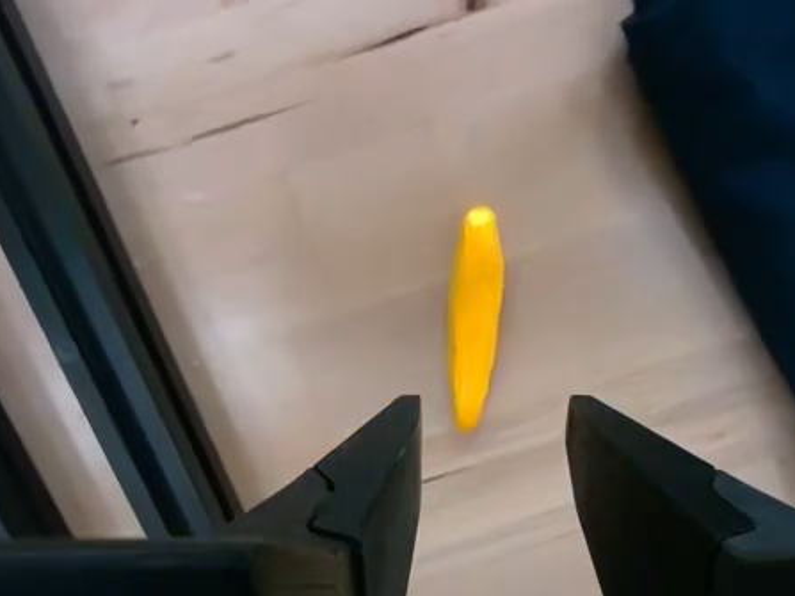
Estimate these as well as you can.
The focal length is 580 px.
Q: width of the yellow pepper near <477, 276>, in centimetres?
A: roughly 1.5 centimetres
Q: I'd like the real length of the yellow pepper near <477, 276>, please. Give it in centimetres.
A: roughly 6.8 centimetres
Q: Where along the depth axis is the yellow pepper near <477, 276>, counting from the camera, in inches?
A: roughly 6.5 inches
